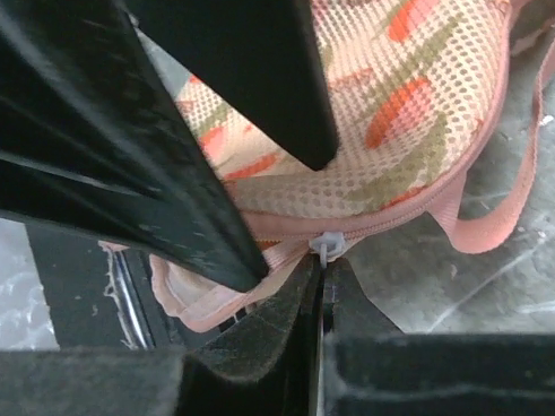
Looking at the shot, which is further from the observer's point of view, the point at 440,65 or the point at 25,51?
the point at 440,65

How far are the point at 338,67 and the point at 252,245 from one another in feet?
0.310

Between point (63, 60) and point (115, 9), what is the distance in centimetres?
1.2

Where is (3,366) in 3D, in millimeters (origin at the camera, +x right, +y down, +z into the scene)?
(-18, 11, 36)

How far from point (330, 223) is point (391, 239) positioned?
86 millimetres

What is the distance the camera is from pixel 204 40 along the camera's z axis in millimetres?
138

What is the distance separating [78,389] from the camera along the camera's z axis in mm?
34

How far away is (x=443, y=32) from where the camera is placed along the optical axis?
156 millimetres

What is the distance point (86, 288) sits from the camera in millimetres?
290

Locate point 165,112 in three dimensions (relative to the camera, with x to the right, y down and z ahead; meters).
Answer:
(-0.019, -0.017, 0.090)

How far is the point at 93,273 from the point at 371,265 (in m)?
0.162

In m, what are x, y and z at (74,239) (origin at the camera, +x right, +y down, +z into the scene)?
(-0.117, 0.018, 0.303)

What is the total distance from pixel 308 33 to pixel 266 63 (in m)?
0.015

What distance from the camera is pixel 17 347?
0.308 m

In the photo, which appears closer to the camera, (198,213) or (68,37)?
(68,37)

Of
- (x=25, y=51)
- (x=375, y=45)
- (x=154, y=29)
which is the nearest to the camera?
(x=25, y=51)

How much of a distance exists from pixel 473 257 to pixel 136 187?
0.146 m

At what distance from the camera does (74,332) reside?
0.287 metres

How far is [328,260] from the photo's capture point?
13.5 cm

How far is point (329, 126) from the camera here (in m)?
0.144

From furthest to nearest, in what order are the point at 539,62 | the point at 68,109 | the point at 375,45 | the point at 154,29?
the point at 539,62 → the point at 375,45 → the point at 154,29 → the point at 68,109

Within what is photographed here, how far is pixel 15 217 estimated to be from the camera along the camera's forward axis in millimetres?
117

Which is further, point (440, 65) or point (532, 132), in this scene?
point (532, 132)
